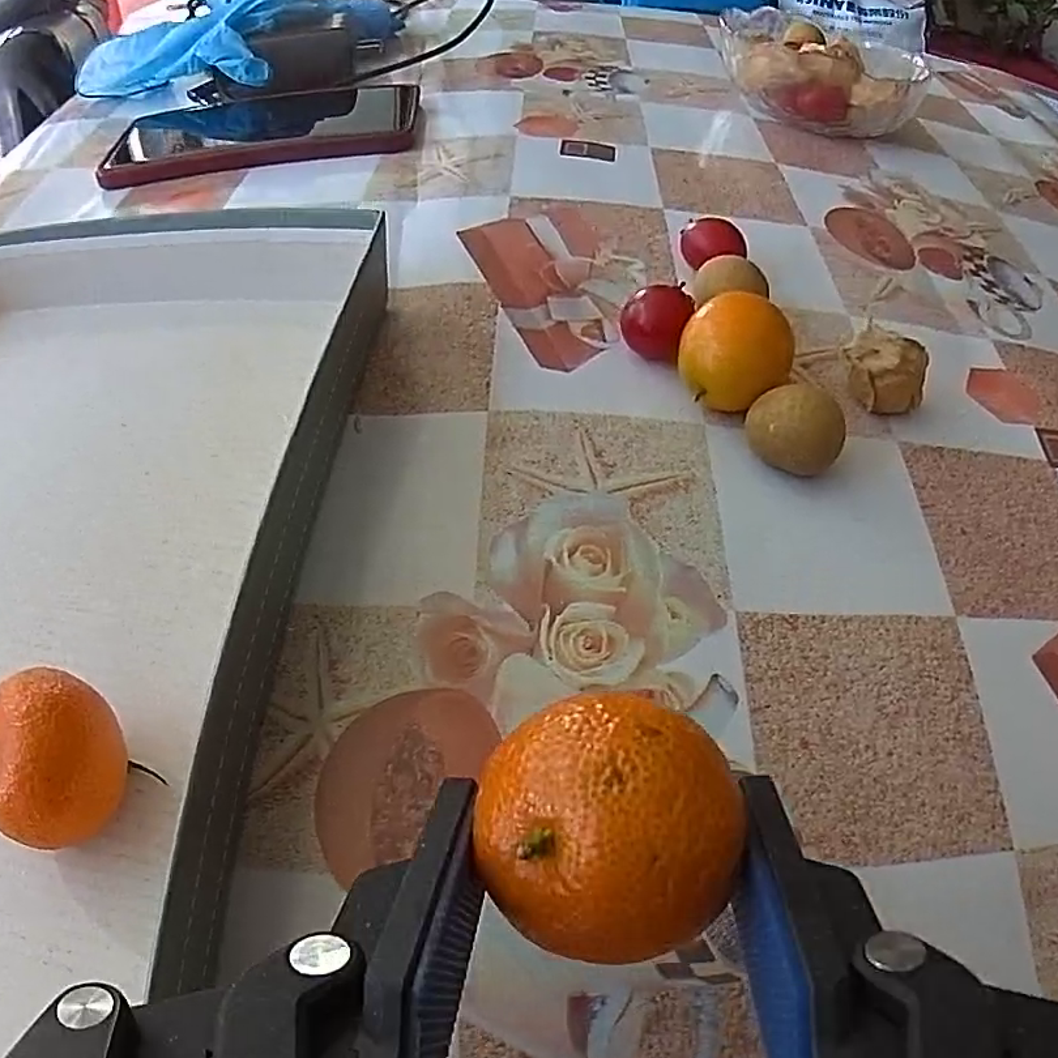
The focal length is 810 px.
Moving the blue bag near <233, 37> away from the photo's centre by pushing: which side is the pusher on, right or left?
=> right
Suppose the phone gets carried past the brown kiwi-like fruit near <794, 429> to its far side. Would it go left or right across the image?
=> right
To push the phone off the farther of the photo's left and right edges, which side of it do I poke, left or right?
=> left
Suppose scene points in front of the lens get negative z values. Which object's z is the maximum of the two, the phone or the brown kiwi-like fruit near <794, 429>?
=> the brown kiwi-like fruit
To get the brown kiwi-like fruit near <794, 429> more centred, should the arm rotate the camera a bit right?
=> yes
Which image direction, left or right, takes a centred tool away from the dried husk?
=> left
